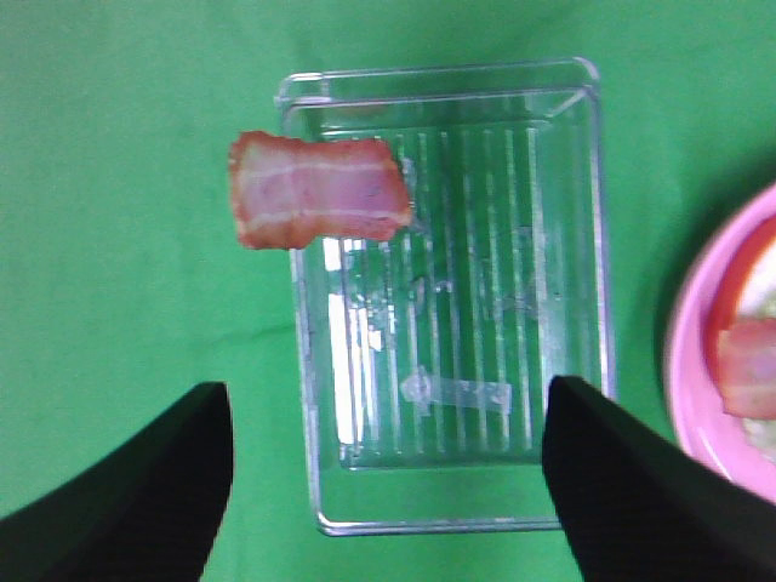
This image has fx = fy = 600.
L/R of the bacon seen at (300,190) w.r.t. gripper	left
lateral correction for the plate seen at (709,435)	right
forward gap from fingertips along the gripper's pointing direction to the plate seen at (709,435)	5.5 inches
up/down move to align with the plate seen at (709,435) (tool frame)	4.3 inches down
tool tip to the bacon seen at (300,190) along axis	5.9 inches
